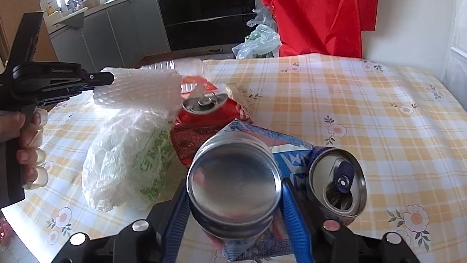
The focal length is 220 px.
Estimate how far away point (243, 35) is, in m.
1.86
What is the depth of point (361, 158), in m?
0.26
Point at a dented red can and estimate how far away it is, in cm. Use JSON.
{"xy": [205, 123], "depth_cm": 23.3}
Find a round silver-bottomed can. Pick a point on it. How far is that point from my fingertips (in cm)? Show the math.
Where the fingertips would meet: at (237, 190), depth ≈ 12.9 cm
Round silver-bottomed can: at (234, 183), depth ≈ 11.0 cm
Ahead = object depth − fingertip depth = 11.0 − 12.9 = -1.9 cm
Right of the fingertips ≈ -0.2 cm
Down from the fingertips ≈ -0.9 cm
Total distance = √(ahead² + right² + down²) = √((-1.9)² + (-0.2)² + (-0.9)²) = 2.1 cm
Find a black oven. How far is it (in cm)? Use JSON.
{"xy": [207, 12], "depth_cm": 176.3}
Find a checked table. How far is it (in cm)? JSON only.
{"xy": [395, 130], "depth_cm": 28.5}
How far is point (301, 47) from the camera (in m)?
0.52
